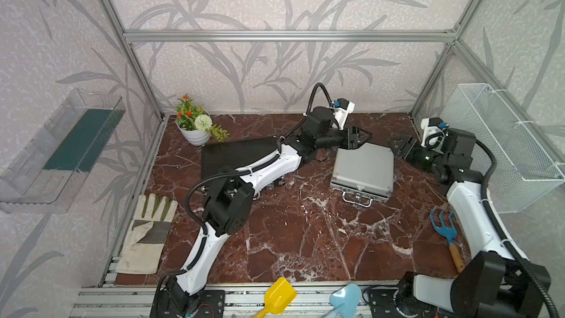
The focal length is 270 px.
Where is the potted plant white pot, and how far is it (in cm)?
(195, 123), 99.4 cm
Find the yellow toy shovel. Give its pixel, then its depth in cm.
(278, 297), 76.2 cm
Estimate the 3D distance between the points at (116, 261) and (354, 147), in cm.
82.0
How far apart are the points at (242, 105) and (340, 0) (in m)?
0.594
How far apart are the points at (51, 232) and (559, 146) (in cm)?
127.6
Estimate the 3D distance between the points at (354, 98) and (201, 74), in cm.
68.8
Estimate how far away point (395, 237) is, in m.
0.878
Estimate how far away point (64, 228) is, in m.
0.726
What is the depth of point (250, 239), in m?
0.873
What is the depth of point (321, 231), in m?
0.890
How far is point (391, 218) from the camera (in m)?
0.921
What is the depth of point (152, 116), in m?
1.234
